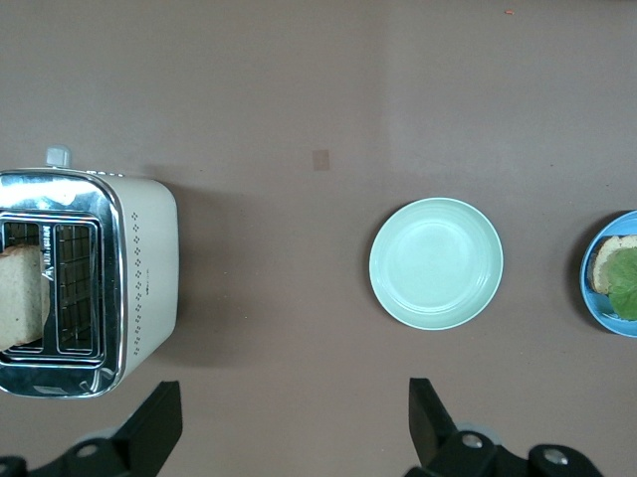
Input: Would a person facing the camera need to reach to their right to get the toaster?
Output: Yes
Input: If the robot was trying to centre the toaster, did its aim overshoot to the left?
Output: No
